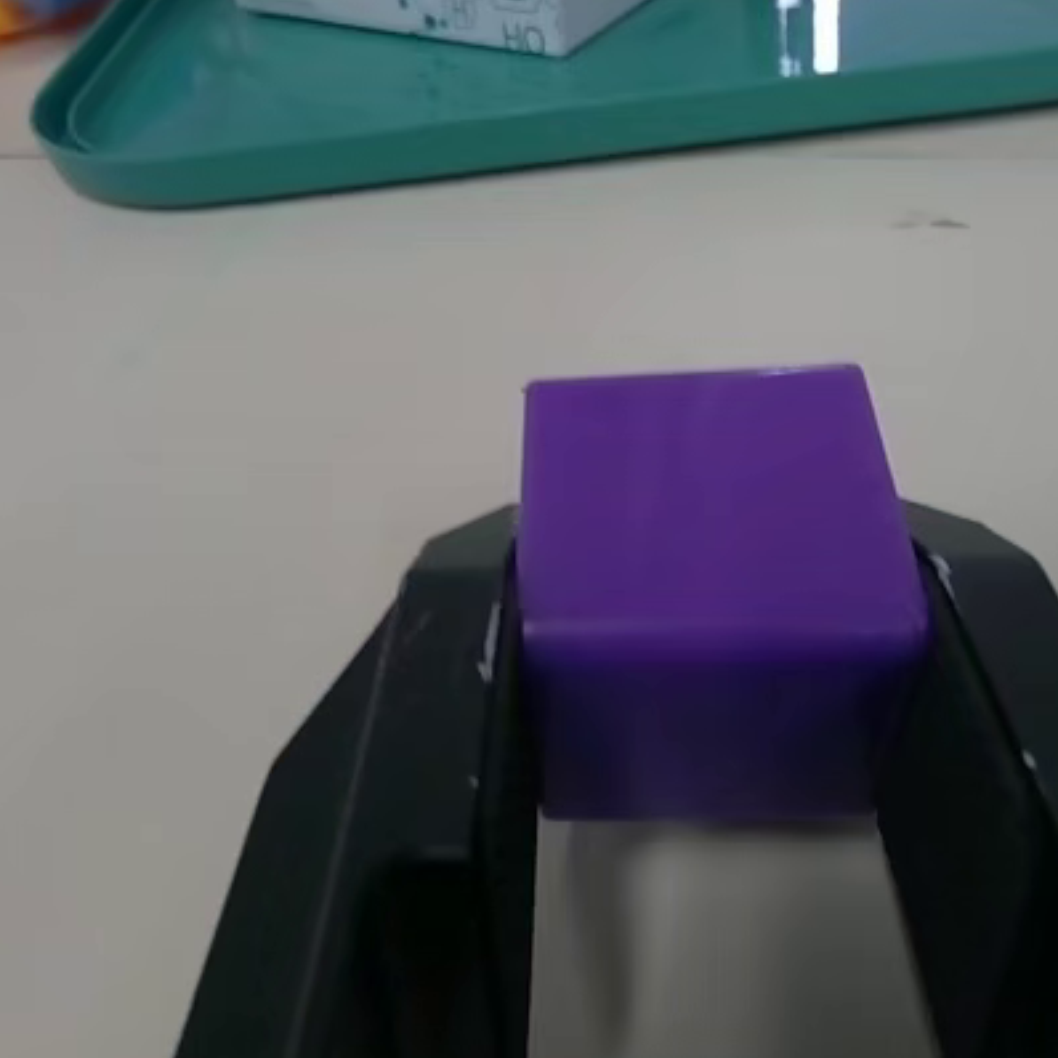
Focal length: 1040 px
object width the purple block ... 2.9cm
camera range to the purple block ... 7.4cm
